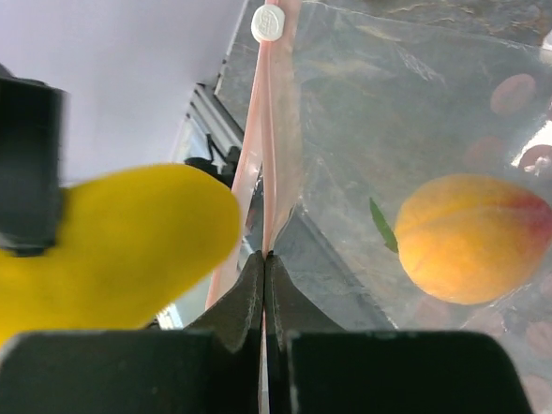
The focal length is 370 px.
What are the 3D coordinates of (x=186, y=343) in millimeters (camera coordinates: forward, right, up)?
(33, -8, -12)

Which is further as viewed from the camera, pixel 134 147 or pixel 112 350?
pixel 134 147

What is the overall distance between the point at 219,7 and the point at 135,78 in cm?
21.4

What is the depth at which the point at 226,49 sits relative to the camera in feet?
2.40

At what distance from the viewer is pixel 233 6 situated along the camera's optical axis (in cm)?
67.5

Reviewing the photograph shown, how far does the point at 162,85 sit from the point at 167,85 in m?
0.01

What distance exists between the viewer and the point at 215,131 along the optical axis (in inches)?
28.67

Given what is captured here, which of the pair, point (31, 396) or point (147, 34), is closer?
point (31, 396)

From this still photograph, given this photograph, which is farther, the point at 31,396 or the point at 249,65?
the point at 249,65

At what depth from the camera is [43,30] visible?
0.59 m

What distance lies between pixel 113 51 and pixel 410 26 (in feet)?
1.71

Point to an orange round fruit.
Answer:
(474, 239)

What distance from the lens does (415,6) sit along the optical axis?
0.39 metres

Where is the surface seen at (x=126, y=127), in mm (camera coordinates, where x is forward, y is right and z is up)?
(775, -320, 169)

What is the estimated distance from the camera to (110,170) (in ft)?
2.70

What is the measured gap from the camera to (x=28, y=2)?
553 mm

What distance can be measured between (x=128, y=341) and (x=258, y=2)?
0.68 metres

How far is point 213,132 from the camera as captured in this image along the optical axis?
73.5cm
